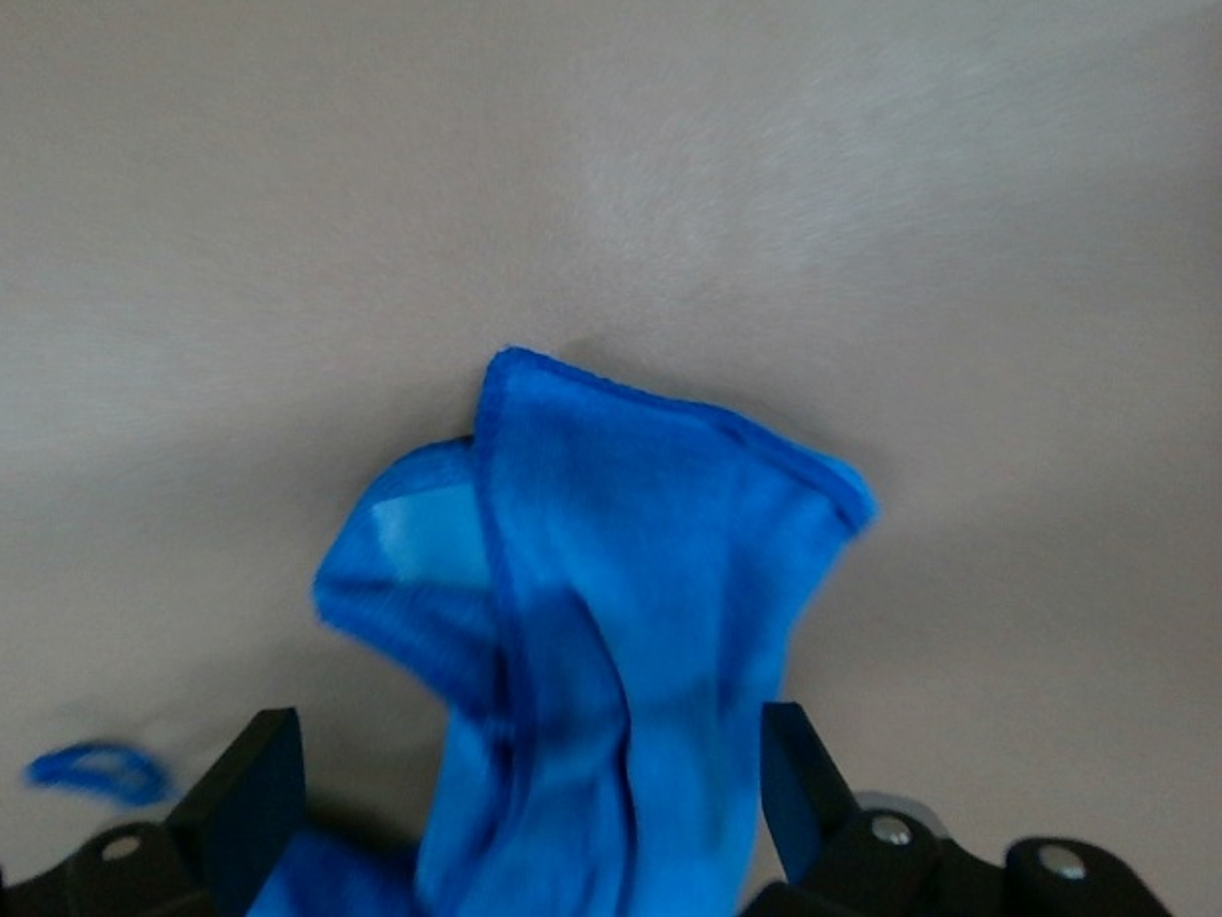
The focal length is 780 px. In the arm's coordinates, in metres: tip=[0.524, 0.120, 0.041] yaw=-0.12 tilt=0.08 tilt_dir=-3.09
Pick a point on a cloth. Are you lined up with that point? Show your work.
Cloth: at (593, 570)
Where the gripper would land: (544, 677)
Offset right in the image ≈ 0.011 m
Offset up in the image ≈ 0.026 m
Image right, in the arm's axes = (cos(yaw), sin(yaw)) = (cos(-0.12), sin(-0.12)) = (0.993, -0.120)
Image up, in the arm's axes = (-sin(yaw), cos(yaw)) = (0.120, 0.993)
Move = offset right × image right + offset up × image up = 0.011 × (0.993, -0.120) + 0.026 × (0.120, 0.993) = (0.014, 0.024) m
New position = tip + move = (0.524, 0.120) + (0.014, 0.024) = (0.538, 0.144) m
Distance to move = √(0.014² + 0.024²) = 0.028 m
Lined up (within 0.02 m)? 0.028 ≥ 0.02, so no
